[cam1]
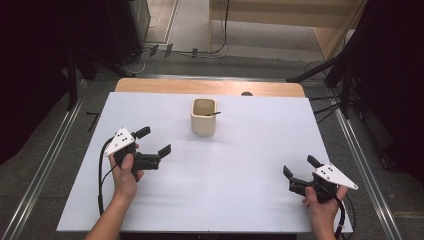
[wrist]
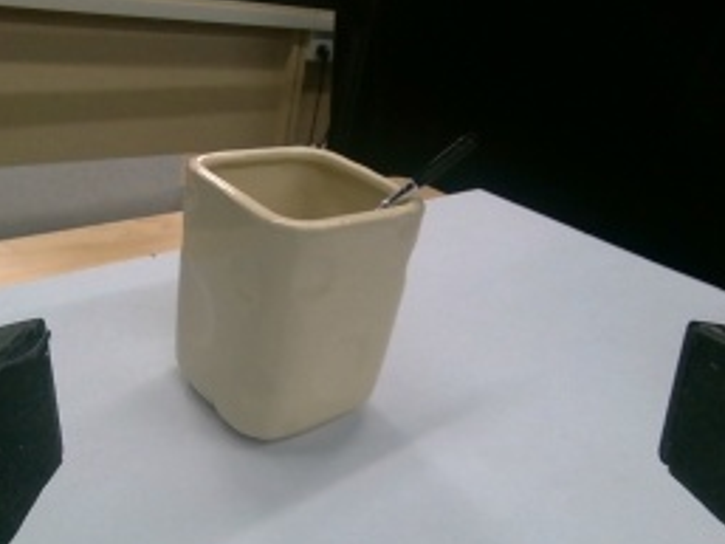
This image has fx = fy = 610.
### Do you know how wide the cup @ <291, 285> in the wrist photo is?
9.7 centimeters

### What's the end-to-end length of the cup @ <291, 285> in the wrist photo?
13.7 centimeters

